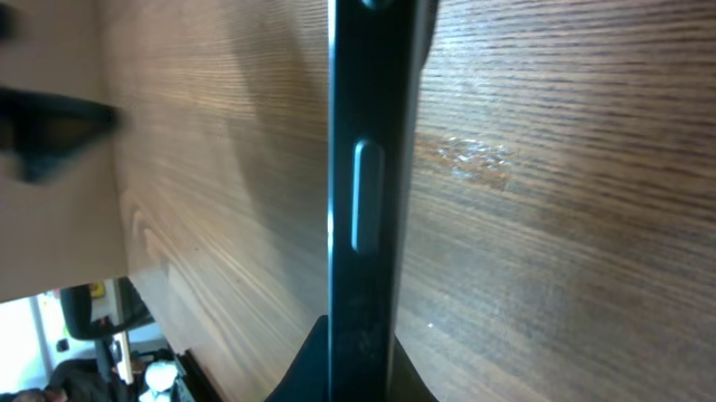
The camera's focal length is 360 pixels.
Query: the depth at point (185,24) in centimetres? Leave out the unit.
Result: 35.1
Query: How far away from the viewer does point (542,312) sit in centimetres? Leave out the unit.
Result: 13.6
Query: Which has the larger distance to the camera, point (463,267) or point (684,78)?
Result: point (463,267)
